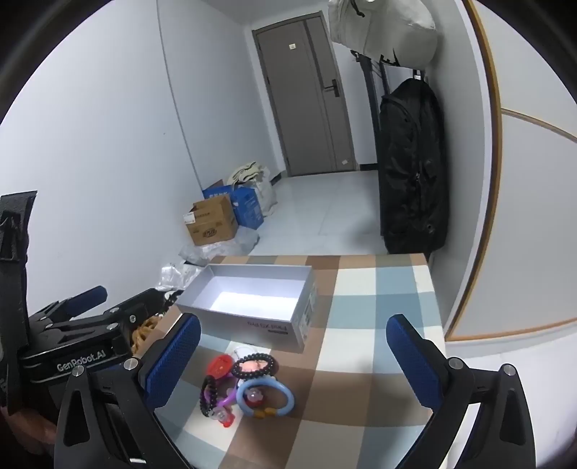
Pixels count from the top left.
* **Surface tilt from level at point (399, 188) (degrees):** 88 degrees
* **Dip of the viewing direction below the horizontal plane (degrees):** 27 degrees
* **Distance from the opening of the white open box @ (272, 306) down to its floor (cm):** 6.0 centimetres
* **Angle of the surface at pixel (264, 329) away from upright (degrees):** 1 degree
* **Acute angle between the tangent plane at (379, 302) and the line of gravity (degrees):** 90 degrees
